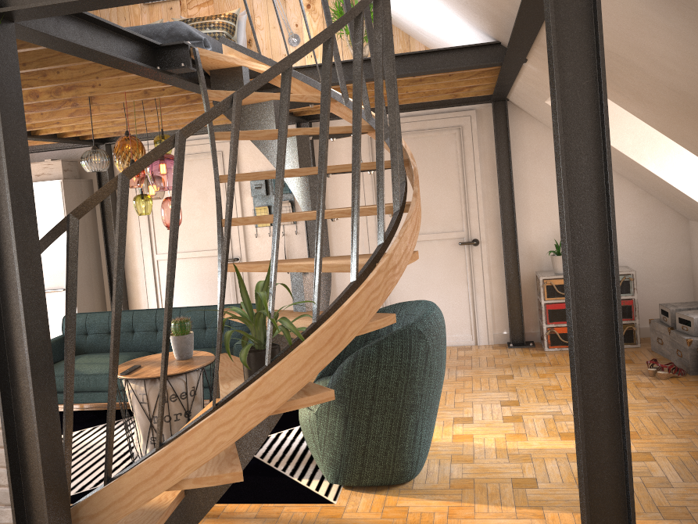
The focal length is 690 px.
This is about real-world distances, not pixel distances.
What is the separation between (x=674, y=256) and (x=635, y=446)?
9.65 feet

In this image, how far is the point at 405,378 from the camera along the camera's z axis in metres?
3.69

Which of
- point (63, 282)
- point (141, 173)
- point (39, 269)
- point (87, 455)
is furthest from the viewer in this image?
point (63, 282)

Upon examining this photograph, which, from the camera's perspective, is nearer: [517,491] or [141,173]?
[517,491]

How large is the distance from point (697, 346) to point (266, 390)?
4058 millimetres

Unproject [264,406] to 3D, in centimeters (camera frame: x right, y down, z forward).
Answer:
(-32, 54, 261)

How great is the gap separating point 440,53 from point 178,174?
2.48 meters

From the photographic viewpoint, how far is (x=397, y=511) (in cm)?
362

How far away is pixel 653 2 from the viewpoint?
224cm

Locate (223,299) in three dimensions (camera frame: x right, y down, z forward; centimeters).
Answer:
(-47, 14, 259)

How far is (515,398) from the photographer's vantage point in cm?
522

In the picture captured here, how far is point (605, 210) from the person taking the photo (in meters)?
2.03

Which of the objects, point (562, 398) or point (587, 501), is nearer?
point (587, 501)

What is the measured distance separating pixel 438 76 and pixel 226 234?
2996 mm

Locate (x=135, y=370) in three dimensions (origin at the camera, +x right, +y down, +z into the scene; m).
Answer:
(-1.40, 0.71, 4.55)

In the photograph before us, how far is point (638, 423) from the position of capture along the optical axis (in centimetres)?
453

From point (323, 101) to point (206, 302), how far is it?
492 centimetres

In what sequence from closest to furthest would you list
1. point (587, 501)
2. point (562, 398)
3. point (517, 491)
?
point (587, 501)
point (517, 491)
point (562, 398)

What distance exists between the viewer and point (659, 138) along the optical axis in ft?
17.2

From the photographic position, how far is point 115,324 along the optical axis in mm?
2576

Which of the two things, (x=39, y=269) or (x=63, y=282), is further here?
(x=63, y=282)

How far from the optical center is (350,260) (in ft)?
10.5

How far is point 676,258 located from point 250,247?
4.15 m
